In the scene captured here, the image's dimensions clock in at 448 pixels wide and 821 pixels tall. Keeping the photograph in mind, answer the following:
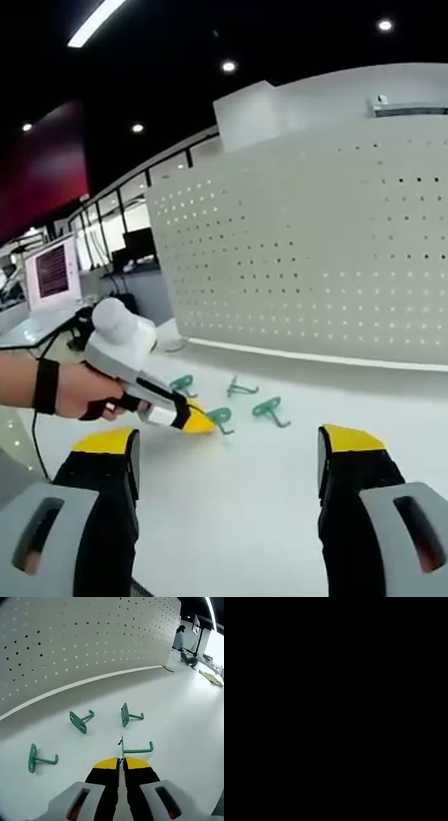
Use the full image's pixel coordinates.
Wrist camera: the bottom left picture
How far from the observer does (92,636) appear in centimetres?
18.5

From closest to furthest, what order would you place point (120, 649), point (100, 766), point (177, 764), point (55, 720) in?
point (100, 766) → point (177, 764) → point (55, 720) → point (120, 649)

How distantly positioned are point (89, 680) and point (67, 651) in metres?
0.104

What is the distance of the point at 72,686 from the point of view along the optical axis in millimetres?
243

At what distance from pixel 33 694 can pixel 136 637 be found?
0.316 m

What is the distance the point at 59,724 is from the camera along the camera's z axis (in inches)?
6.47

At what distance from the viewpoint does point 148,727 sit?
170mm

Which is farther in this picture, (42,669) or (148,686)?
(148,686)

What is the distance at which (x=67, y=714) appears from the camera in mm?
181

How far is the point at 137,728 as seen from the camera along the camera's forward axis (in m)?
0.169

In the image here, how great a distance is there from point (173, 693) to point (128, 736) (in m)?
0.205

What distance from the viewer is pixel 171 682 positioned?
0.311 m

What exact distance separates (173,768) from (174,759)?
17 millimetres

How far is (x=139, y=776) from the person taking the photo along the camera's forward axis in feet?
0.204

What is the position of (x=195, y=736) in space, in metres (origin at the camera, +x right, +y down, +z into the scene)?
(0.172, 0.057, 0.154)

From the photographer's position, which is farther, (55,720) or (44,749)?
(55,720)

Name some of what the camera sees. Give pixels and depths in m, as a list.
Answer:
- pegboard [74, 645]: 0.177 m
- white table [194, 717]: 0.193 m
- held hook [135, 751]: 0.137 m

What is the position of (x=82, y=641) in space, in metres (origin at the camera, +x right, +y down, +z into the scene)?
(-0.068, -0.145, 0.182)
